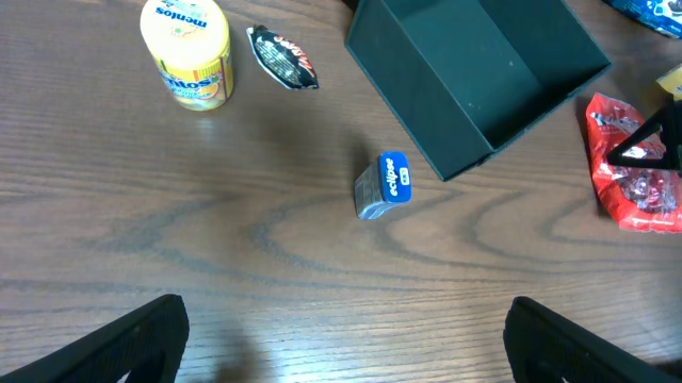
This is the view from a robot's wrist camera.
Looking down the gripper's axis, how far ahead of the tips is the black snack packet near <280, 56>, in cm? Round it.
About 28 cm.
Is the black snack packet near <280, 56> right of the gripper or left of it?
Left.
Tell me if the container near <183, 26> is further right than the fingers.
Nope.
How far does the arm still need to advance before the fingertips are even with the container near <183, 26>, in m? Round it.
About 0.18 m.
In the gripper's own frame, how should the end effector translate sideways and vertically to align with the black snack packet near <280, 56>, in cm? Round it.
Left 6 cm, up 4 cm.
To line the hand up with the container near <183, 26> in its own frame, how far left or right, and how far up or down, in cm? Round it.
Left 11 cm, up 7 cm.
